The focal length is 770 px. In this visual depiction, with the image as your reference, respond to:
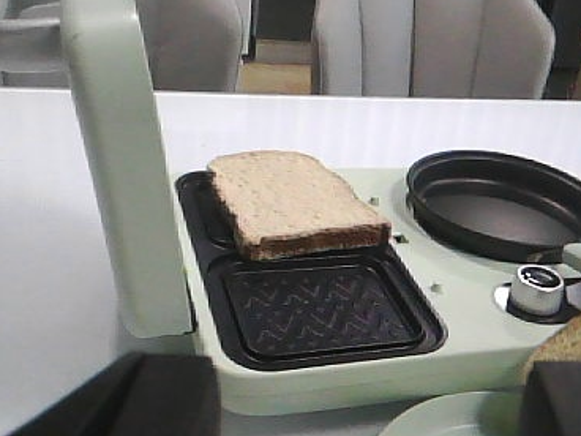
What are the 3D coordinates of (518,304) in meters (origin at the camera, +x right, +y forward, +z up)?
(0.145, 0.480, -0.055)

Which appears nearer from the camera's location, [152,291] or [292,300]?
[152,291]

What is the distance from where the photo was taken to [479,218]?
1.982ft

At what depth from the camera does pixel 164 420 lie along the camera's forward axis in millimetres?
97

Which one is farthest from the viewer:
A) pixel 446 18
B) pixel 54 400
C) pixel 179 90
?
pixel 446 18

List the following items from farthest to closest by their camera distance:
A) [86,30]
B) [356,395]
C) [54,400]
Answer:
[54,400] → [356,395] → [86,30]

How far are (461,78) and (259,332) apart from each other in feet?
3.704

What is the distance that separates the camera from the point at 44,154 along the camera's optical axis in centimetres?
76.1

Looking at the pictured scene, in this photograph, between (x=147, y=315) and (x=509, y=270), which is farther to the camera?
(x=509, y=270)

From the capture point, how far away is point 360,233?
20.88 inches

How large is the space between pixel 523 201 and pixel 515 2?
88.2 centimetres

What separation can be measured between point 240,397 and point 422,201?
22.1 cm

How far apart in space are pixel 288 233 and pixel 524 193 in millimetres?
250

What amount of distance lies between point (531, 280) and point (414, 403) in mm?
108

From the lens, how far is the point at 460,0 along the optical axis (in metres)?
1.439

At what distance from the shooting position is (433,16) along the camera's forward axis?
4.751 feet

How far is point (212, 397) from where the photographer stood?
108 millimetres

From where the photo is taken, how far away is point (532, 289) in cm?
47.3

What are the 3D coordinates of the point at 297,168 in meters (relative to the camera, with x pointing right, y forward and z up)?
(0.006, 0.605, 0.039)

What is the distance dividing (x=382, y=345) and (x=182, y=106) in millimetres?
533

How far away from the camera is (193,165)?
2.523ft

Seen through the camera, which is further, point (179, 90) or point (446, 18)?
point (446, 18)

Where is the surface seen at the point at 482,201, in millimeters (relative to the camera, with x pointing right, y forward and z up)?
(160, 637, 14)
